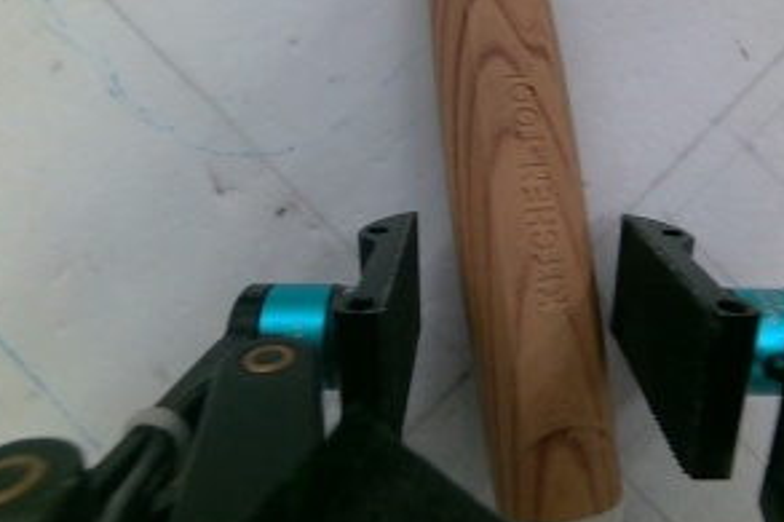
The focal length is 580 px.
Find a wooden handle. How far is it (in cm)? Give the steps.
Pixel: (504, 105)
Edges: (456, 223), (583, 206)
Size in pixels = √((583 − 456)² + (223 − 206)²) = 128 px
Real size ≈ 2.1 cm
Distance = focal length × real size ÷ size in pixels = 580 × 2.1 ÷ 128 = 9.5 cm
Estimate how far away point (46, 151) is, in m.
0.115
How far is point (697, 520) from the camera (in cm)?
10.6
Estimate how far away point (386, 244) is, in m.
0.081
